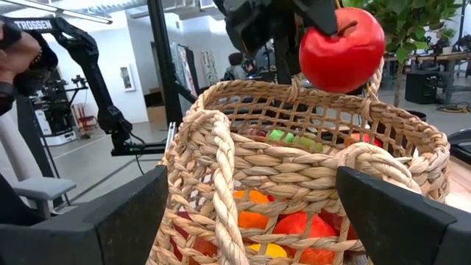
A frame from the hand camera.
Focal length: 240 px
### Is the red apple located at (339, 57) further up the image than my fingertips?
yes

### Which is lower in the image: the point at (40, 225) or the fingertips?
the point at (40, 225)

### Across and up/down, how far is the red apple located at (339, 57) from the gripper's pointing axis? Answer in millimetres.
91 mm right, then 43 mm up

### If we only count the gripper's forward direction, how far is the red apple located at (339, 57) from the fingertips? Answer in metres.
about 0.145 m

